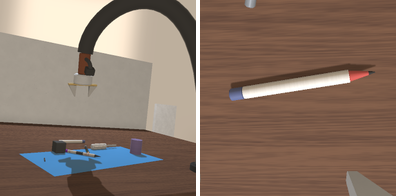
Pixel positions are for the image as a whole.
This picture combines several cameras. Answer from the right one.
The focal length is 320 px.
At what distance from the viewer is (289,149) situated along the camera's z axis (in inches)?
15.31

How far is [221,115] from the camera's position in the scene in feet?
1.185

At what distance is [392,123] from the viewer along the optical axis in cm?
35.9

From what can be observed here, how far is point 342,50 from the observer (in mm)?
308

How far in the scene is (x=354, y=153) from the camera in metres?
0.388

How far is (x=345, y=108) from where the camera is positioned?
0.349m

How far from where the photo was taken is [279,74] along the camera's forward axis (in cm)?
32.7

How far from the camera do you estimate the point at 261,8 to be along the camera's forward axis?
28.6cm

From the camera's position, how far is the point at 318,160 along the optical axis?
397 mm
